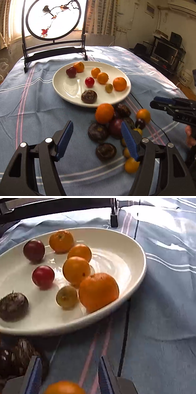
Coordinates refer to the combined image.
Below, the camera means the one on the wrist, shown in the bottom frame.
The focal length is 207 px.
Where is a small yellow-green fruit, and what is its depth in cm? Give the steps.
Location: (66, 297)
Opposite edges: (59, 289), (76, 305)
Size in the image = √((76 − 59)² + (305 − 289)²) = 23 px
True size ≈ 2.8 cm
Depth = focal length × true size / size in the image = 207 × 2.8 / 23 = 25.2 cm
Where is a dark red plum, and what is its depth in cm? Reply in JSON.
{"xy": [34, 250], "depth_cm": 34.4}
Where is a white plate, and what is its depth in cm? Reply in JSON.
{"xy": [130, 269], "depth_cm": 27.3}
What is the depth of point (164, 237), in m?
0.36
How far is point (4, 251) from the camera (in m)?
0.44
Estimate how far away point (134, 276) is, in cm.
25.0
